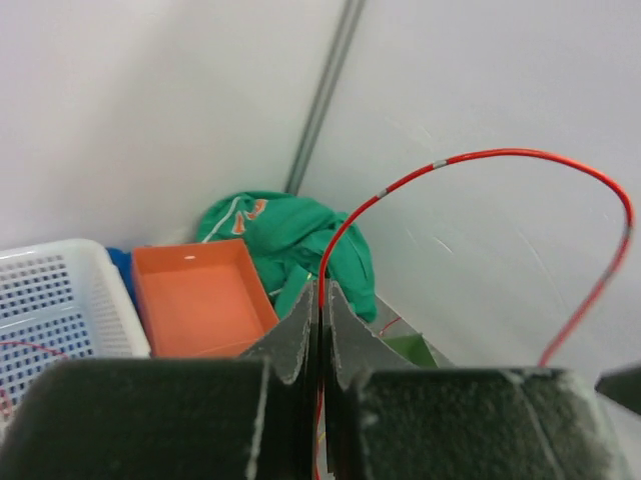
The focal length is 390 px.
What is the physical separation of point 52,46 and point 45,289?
0.309 metres

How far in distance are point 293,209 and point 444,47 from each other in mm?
362

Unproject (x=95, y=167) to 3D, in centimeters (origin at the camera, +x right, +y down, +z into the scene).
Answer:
(-32.4, -10.4, 54.6)

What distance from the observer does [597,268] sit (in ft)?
1.911

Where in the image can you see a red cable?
(501, 152)

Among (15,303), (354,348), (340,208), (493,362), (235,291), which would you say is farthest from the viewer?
(340,208)

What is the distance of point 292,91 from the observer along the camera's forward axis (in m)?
0.736

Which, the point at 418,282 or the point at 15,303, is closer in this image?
the point at 15,303

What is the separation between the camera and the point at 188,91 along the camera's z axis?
1.889ft

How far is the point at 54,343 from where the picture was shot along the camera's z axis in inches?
20.34

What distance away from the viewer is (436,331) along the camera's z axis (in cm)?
80.6

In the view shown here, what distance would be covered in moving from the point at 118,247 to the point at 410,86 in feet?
1.893

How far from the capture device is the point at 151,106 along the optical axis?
21.58 inches

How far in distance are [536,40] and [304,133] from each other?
454 mm

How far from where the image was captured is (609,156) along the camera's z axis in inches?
20.89

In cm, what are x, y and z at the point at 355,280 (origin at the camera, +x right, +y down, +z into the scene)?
(5.0, 6.8, 69.1)

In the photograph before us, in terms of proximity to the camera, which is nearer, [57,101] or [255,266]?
[57,101]

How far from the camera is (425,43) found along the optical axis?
2.098 ft
